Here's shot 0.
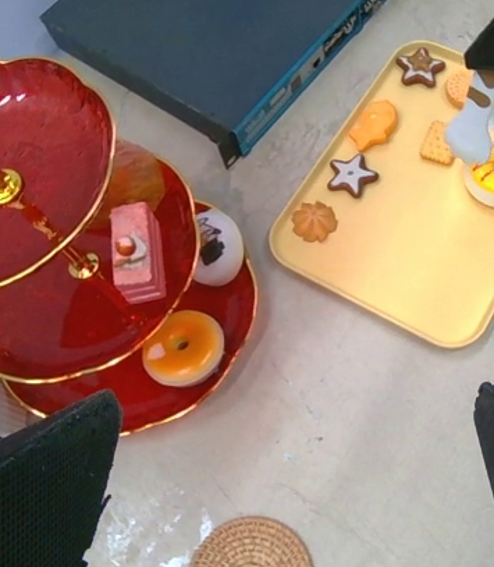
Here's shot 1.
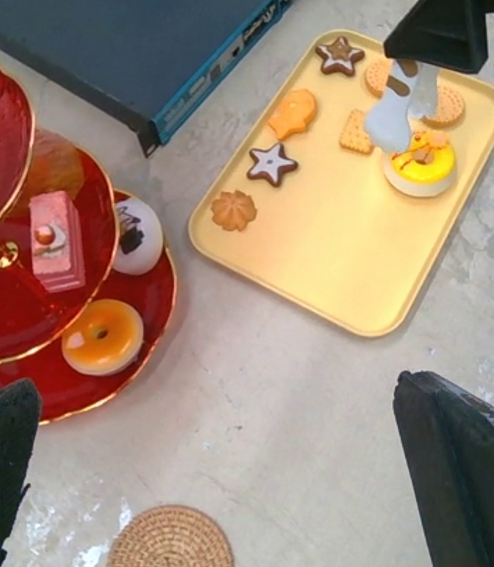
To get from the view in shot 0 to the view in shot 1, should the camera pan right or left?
right

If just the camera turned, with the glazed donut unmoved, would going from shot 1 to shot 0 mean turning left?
yes

